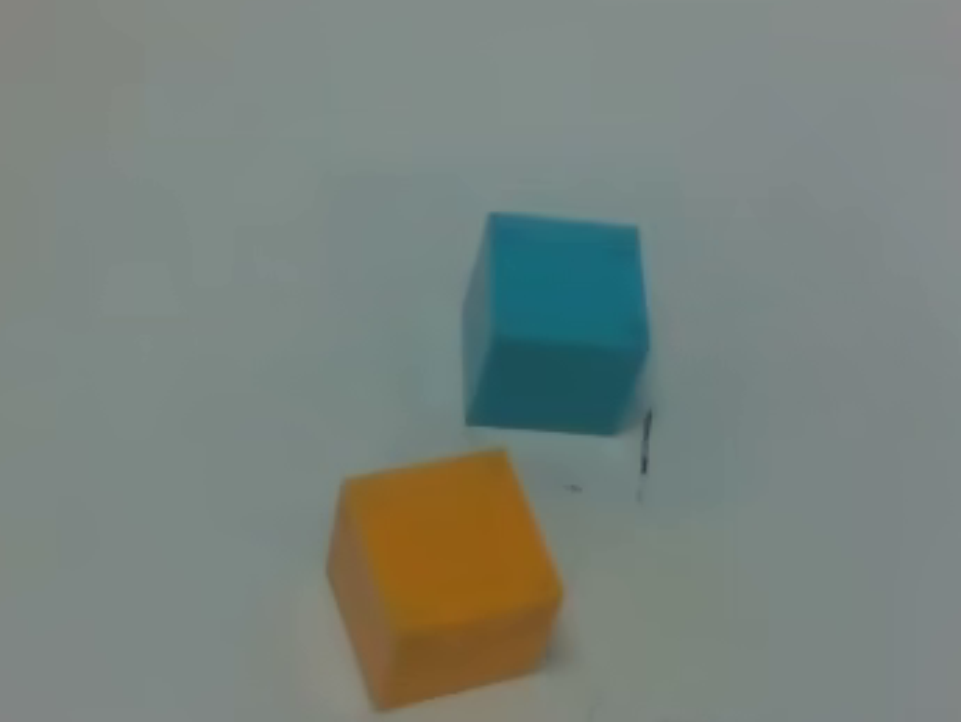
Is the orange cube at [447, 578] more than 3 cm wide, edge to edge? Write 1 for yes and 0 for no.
1

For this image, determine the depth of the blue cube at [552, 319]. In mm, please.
415 mm

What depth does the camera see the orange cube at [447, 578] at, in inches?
14.5 in

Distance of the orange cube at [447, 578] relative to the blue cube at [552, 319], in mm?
81 mm

